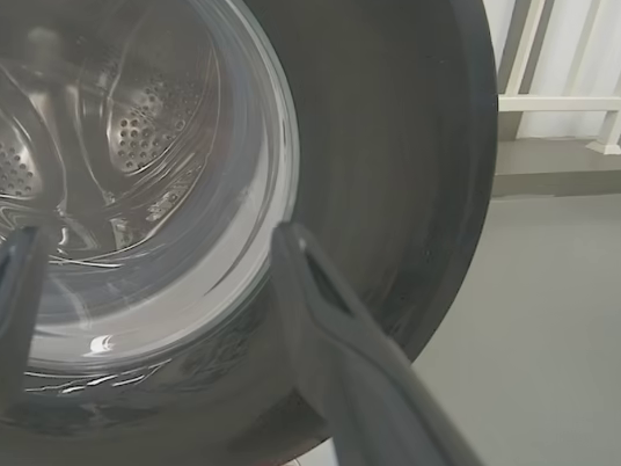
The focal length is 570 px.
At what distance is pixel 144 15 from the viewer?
365 mm

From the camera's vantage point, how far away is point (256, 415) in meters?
0.402

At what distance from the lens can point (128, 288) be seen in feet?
1.488

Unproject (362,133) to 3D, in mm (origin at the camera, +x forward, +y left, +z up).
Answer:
(336, -28, 56)

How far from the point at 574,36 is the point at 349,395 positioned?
6.470ft

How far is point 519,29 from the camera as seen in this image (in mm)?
1766

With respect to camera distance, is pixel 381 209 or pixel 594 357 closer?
pixel 381 209

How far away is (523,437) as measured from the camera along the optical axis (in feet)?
3.007

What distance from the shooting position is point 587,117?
195.0 cm

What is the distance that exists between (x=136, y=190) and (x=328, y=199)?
0.168 meters

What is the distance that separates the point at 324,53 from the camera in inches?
12.40

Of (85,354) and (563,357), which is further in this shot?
(563,357)

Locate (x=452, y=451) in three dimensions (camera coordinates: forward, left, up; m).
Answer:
(0.067, -0.014, -0.023)

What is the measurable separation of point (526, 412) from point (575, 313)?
0.356 meters

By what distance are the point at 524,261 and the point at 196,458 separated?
1158 mm

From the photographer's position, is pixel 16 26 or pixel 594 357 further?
pixel 594 357

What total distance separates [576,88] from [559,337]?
96.8 cm

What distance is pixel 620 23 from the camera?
1.766 meters

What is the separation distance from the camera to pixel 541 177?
5.776 feet

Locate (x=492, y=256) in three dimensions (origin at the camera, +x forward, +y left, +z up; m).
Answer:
(1.401, -0.391, -0.050)

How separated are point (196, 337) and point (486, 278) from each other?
99.3 centimetres
